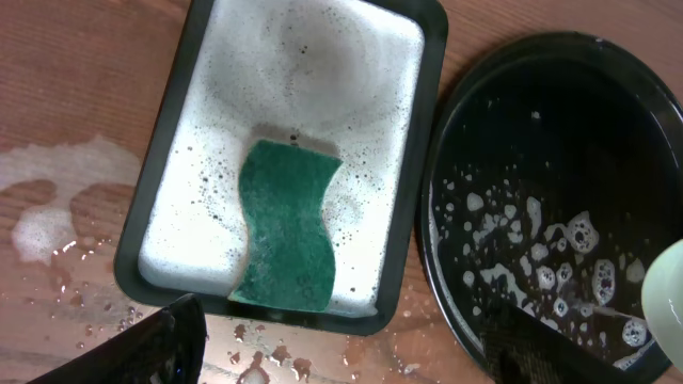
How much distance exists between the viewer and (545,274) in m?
0.328

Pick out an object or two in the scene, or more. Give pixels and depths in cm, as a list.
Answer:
- green sponge (285, 230): 24.1 cm
- puddle (53, 208): 23.2 cm
- rectangular tray (421, 127): 29.4 cm

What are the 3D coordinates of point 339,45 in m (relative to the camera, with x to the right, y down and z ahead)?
(-0.003, -0.120, 0.281)

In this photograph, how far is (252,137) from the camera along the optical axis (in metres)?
0.259

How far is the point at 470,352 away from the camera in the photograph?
296mm

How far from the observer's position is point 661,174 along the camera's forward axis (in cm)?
37.9

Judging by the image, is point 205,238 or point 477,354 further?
point 477,354

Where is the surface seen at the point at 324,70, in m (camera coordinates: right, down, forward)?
(-0.015, -0.098, 0.277)

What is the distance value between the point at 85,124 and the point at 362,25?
221 mm

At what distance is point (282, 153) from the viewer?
0.802 ft

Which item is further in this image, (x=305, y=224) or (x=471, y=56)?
(x=471, y=56)

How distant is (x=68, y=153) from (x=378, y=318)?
24.9 cm

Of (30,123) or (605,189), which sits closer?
(30,123)

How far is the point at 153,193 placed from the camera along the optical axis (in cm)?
23.2

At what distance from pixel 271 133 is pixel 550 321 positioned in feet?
1.010

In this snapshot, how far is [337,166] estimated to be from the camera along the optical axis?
25.6 centimetres

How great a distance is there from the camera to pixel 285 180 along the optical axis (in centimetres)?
24.4
